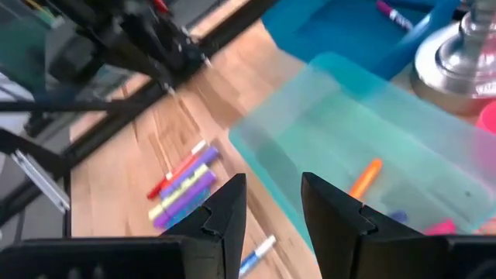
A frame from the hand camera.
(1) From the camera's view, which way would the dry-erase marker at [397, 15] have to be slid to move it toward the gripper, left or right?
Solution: left
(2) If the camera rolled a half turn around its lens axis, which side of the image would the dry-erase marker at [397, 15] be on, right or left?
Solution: left
